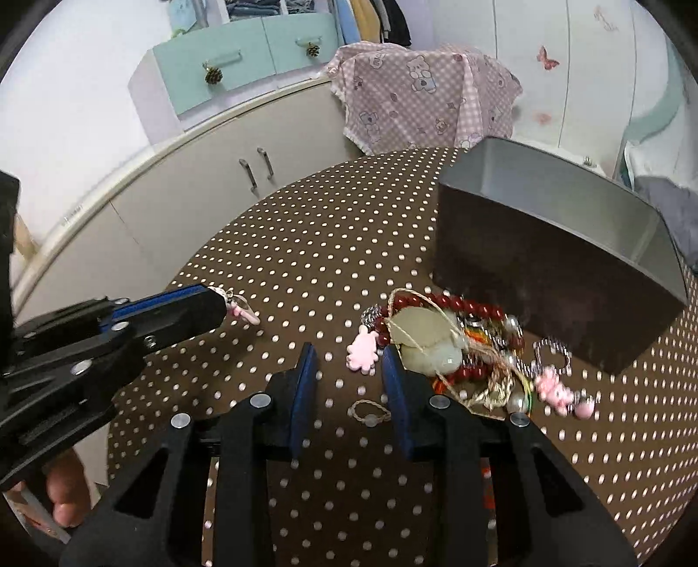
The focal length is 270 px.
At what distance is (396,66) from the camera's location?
0.64 m

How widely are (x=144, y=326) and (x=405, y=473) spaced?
0.12 meters

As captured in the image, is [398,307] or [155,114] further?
[155,114]

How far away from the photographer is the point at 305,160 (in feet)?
2.63

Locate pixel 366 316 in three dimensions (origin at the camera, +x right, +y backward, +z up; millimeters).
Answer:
(11, -149, -17)

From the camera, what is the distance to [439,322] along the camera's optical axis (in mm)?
121

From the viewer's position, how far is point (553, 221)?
0.269ft

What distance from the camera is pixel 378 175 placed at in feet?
0.84

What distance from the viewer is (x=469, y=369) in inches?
4.21

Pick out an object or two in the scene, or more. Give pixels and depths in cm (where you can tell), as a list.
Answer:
- small pink charm [239,307]
- brown dotted table [305,244]: 20.1 cm
- pink hand-shaped charm [361,351]: 12.8 cm
- small cord ring [370,412]
- open dark box [545,279]: 9.7 cm

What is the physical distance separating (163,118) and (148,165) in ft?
0.88

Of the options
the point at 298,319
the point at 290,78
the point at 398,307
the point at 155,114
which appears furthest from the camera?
the point at 290,78

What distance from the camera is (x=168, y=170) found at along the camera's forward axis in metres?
0.47

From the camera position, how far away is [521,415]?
0.213 feet

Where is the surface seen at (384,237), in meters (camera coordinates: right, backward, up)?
(0.027, -0.192, 0.035)

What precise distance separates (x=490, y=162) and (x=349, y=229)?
0.12 m

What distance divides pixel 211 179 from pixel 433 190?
1.879ft

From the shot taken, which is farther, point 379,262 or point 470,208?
point 379,262
